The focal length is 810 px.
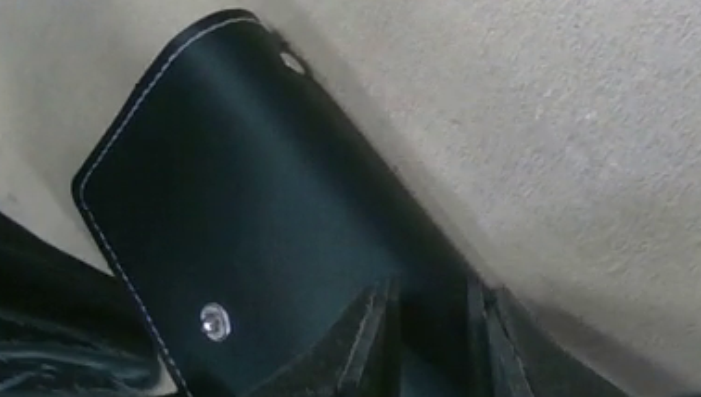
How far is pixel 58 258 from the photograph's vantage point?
0.22m

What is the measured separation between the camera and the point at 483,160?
0.16m

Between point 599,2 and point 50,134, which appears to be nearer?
point 599,2

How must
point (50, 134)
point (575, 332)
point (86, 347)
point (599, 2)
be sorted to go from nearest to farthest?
point (599, 2) < point (575, 332) < point (86, 347) < point (50, 134)

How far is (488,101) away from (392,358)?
0.06m

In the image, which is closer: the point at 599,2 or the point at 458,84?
the point at 599,2

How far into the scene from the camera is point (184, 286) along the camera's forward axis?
0.614 feet

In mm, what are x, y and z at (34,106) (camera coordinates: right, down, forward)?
(-100, -30, 269)

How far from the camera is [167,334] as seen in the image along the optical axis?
0.634 feet

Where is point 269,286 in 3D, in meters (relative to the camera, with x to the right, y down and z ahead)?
(-0.016, 0.018, 0.173)

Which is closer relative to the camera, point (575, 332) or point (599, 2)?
point (599, 2)

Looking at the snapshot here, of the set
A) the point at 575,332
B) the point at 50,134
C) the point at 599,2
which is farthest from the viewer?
the point at 50,134

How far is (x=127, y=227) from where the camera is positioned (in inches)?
7.69

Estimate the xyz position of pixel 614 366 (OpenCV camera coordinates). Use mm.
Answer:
(50, 32, 150)

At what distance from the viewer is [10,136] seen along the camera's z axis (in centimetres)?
28.4

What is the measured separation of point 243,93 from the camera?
0.559ft

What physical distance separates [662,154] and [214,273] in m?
0.10

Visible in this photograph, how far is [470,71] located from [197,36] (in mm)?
59

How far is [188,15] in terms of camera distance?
0.21 m

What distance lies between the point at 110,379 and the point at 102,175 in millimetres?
54

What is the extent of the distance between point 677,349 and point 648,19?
0.194 feet

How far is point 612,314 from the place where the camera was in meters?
0.15

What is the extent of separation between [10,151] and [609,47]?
22.0cm
